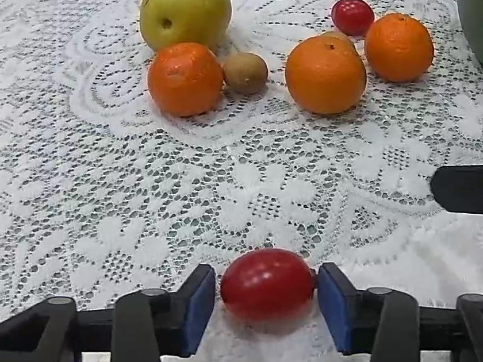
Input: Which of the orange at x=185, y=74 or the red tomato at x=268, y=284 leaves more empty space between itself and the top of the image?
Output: The red tomato.
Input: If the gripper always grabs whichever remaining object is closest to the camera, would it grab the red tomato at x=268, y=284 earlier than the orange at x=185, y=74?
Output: Yes.
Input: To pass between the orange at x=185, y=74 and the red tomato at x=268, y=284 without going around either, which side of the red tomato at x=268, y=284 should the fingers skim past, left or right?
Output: Left.
